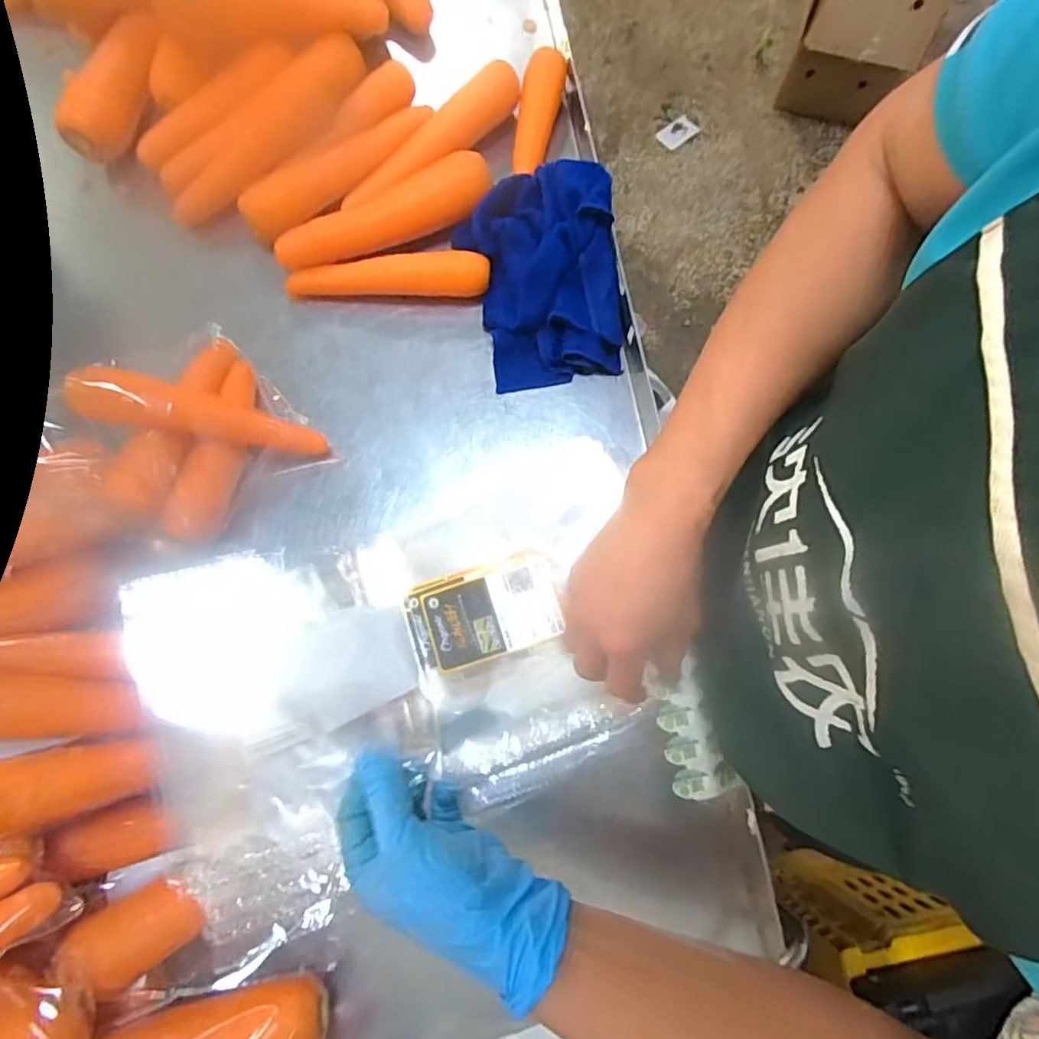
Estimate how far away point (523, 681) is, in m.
0.421
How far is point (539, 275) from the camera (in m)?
0.474
